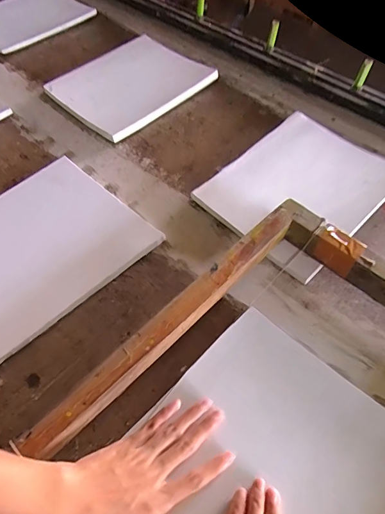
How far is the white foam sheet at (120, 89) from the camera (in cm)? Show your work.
Opposite edges: (44, 90), (218, 73)
Actual size ≈ 33.7 cm
Apparent size = √((218 - 44)² + (90 - 73)²) = 175 px
Focal length ≈ 380 px
Depth = focal length × actual size / apparent size = 380 × 33.7 / 175 = 73.2 cm
